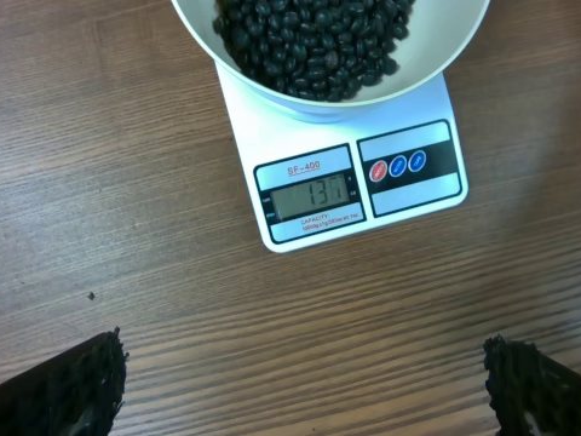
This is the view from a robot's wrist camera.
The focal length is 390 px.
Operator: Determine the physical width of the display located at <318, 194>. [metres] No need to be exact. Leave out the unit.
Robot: 0.02
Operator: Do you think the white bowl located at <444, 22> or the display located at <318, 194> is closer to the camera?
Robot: white bowl
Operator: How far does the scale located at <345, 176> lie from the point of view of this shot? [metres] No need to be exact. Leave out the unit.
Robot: 0.27
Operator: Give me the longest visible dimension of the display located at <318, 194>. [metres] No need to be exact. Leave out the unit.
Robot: 0.05
